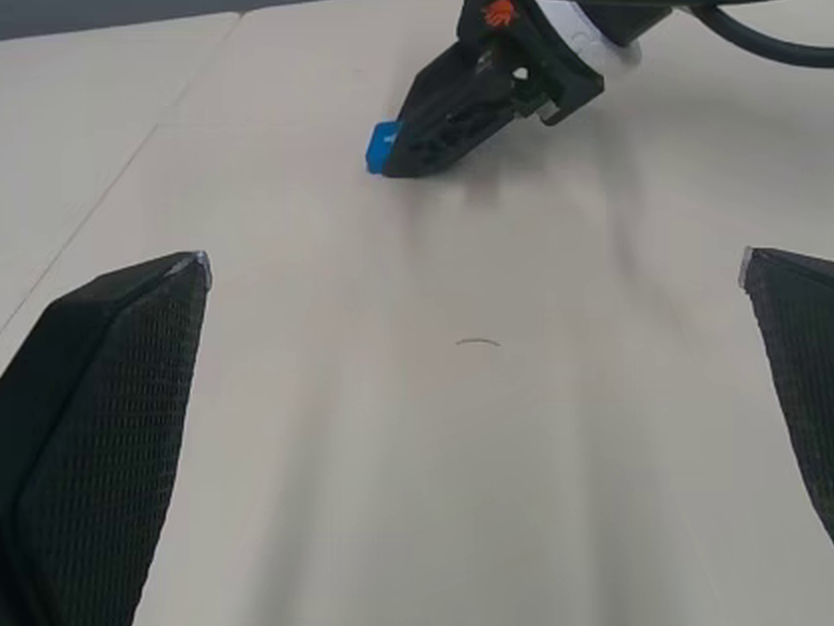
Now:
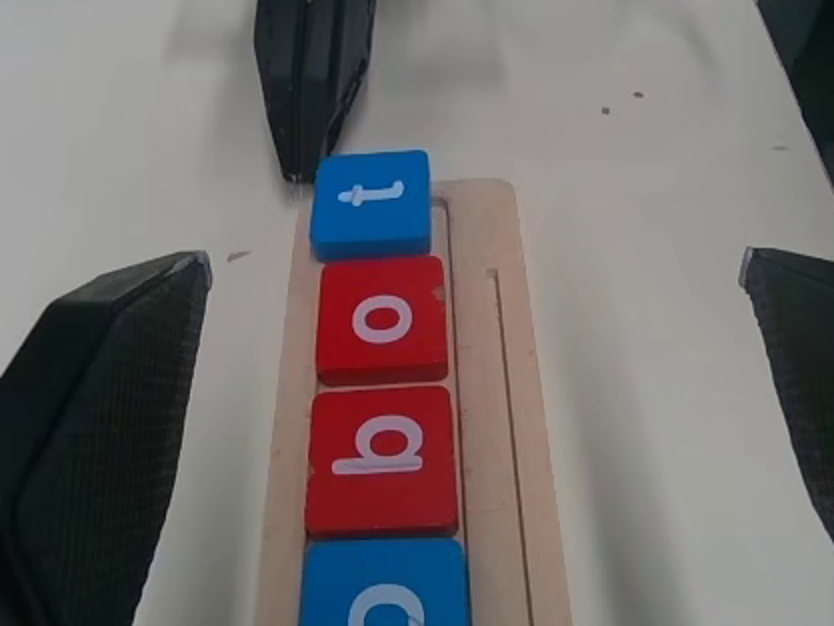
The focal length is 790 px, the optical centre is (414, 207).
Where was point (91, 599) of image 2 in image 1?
on the gripper
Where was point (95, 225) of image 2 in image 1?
out of view
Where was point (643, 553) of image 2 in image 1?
out of view
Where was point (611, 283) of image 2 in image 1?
out of view
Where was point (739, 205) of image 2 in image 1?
out of view
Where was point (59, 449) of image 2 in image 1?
on the gripper
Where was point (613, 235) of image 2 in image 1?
out of view
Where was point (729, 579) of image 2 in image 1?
out of view
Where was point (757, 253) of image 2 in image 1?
on the gripper
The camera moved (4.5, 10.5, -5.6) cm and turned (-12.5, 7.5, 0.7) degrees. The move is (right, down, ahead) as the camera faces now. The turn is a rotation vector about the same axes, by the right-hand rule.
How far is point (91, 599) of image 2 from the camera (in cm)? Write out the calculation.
In image 1: it moves with the camera, so can't triangulate
Depth by eye ≈ 6.8 cm
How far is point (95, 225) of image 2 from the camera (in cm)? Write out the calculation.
In image 1: out of view, so can't triangulate
Depth by eye ≈ 23.0 cm
